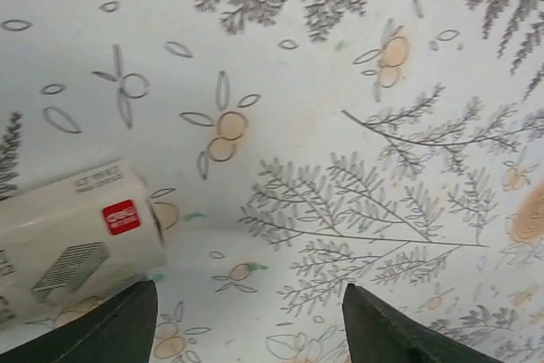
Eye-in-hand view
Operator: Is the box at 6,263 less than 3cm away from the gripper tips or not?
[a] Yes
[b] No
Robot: b
